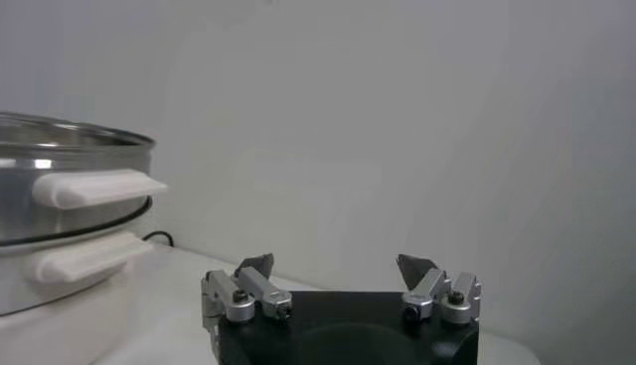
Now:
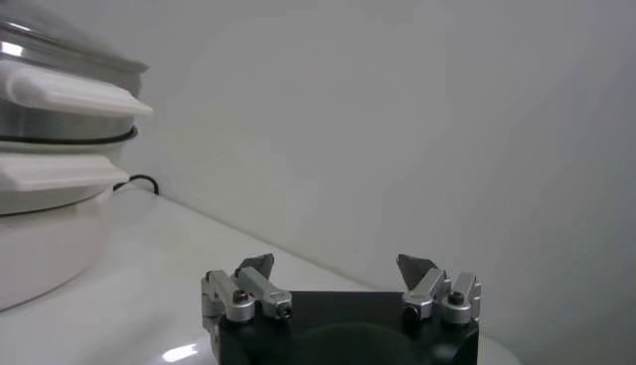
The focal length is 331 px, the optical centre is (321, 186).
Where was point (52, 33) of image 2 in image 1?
[77, 141]
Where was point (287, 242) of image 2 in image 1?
[301, 273]
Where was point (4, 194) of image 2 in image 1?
[53, 284]
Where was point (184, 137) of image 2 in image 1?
[190, 189]
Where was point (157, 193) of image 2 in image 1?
[172, 246]
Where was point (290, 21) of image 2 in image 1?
[272, 70]
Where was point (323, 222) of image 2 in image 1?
[332, 250]
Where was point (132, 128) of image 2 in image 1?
[147, 198]
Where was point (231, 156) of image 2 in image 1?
[236, 200]
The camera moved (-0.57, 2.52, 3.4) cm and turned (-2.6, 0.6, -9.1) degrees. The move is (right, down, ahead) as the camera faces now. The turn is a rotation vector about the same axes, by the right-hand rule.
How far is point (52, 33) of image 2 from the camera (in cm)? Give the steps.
Same point in image 1: (77, 141)
Lens distortion: small
Corrected for the turn = (77, 141) rotated by (2.6, -0.6, 9.1) degrees = (81, 86)
Parallax in y = 86 - 33 = 53 px
Pixels from centre = 86 - 186 = -100 px
Depth = (focal length * move down - pixels from centre * move ahead) / parallax = (331 * 2.52 - (-100) * 3.4) / 53 = (834.12 - (-340)) / 53 = 1174.12 / 53 = 22.2 cm
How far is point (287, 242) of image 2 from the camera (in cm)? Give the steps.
Same point in image 1: (301, 273)
Lens distortion: small
Corrected for the turn = (301, 273) rotated by (2.6, -0.6, 9.1) degrees = (286, 253)
Parallax in y = 253 - 242 = 11 px
Pixels from centre = 253 - 186 = 67 px
Depth = (focal length * move down - pixels from centre * move ahead) / parallax = (331 * 2.52 - 67 * 3.4) / 11 = (834.12 - 227.8) / 11 = 606.32 / 11 = 55.1 cm
